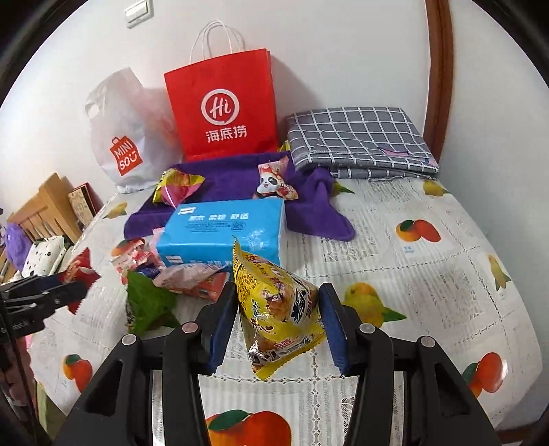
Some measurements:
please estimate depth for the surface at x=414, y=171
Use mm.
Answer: That's 380 mm.
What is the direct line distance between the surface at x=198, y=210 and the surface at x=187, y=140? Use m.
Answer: Somewhere around 0.28 m.
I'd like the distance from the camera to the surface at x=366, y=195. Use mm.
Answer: It's 359 mm away.
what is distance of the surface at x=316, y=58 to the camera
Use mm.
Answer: 383 mm or so.
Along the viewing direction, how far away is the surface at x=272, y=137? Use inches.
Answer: Approximately 17 in.
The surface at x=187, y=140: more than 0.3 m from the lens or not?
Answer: Yes.
